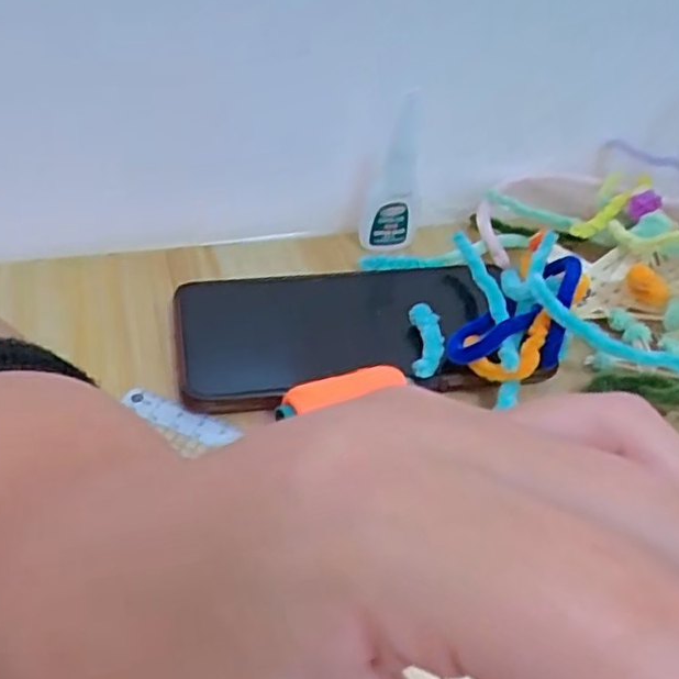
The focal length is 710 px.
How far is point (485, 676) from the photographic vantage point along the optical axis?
75 millimetres

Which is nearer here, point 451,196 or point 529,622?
point 529,622

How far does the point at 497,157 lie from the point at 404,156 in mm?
73

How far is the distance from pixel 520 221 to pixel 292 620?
1.149 feet

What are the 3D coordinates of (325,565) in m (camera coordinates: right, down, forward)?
(-0.002, 0.025, 0.080)

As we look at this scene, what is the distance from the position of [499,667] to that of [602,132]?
0.422 metres

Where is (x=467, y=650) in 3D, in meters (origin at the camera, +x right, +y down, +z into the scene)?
(0.013, 0.033, 0.075)

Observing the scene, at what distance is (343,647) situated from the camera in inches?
3.18

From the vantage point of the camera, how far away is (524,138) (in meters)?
0.418

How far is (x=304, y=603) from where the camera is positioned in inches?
3.19

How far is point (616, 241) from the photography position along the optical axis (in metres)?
0.376

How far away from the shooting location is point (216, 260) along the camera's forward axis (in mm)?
385

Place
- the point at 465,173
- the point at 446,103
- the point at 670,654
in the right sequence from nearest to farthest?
the point at 670,654
the point at 446,103
the point at 465,173

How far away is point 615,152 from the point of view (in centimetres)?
42.4

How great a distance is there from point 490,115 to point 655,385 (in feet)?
0.563

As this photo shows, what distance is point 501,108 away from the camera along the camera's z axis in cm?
38.9

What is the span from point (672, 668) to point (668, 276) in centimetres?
35.9

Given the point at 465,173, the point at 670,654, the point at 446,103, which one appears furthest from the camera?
the point at 465,173

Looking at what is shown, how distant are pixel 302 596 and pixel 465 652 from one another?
1.9cm

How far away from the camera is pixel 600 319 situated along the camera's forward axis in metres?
0.352

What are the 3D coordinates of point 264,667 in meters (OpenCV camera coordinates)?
(-0.009, 0.039, 0.084)

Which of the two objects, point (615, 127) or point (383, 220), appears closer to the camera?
point (383, 220)
